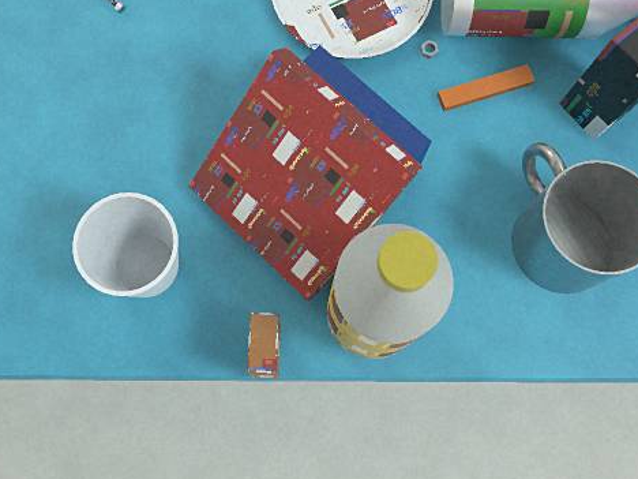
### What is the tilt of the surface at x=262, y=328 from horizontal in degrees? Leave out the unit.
0

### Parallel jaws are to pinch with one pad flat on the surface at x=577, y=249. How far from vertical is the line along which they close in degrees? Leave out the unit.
0

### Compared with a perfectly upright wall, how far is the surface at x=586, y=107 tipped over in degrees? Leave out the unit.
0

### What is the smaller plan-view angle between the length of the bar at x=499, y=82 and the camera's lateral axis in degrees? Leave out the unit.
18

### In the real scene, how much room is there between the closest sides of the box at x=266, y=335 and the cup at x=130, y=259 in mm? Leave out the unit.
62

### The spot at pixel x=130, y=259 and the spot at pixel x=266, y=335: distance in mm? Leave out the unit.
144

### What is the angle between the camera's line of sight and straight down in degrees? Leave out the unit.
13

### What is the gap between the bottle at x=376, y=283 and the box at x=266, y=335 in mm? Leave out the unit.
36

